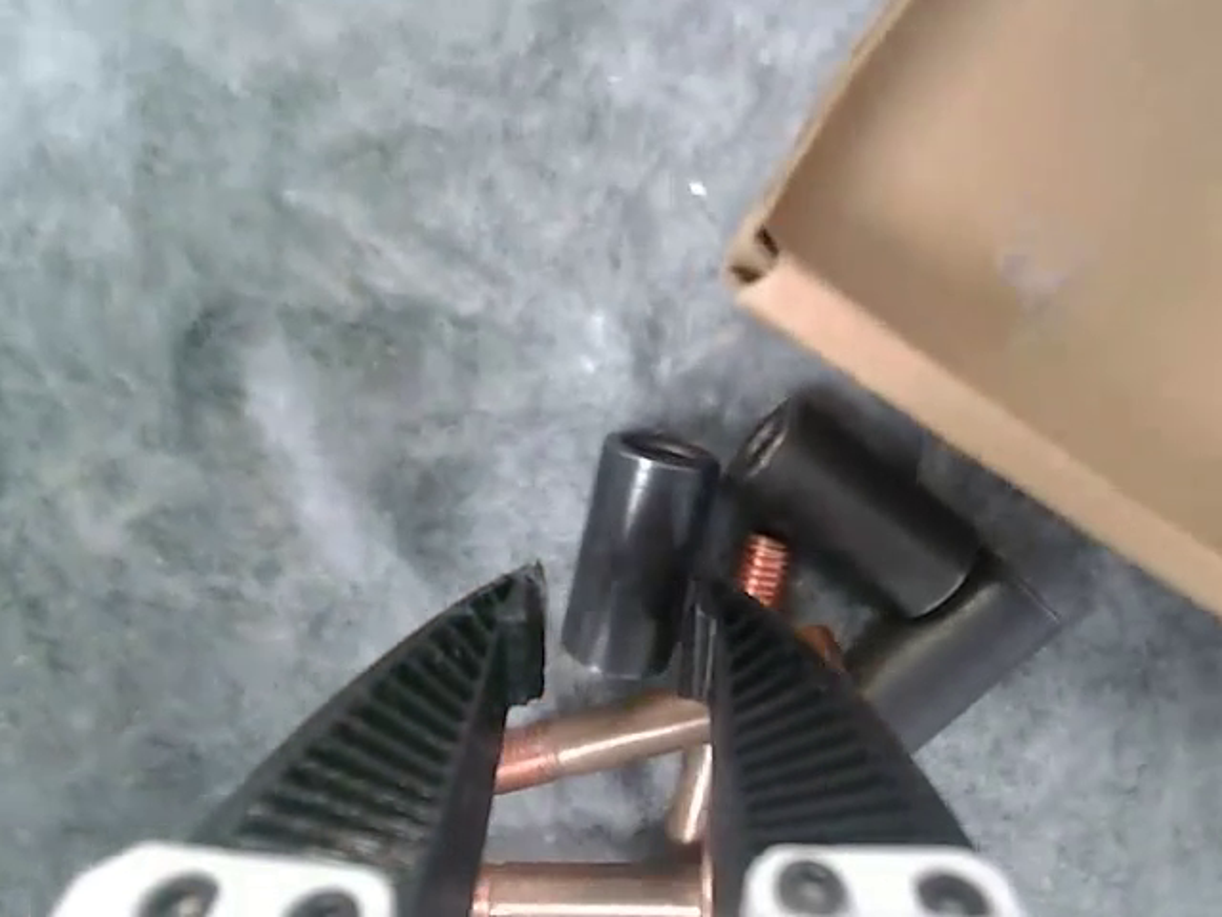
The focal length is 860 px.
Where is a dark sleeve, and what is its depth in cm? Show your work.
Pixel: (642, 543)
Edge pixels: (612, 679), (666, 437)
Span in the image = √((666 - 612)² + (679 - 437)²) = 248 px
Real span ≈ 3.7 cm
Distance from the camera = focal length · real span / span in the image = 860 · 3.7 / 248 = 12.8 cm
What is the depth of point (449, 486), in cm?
13.6
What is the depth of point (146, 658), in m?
0.142
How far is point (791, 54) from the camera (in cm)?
12.8
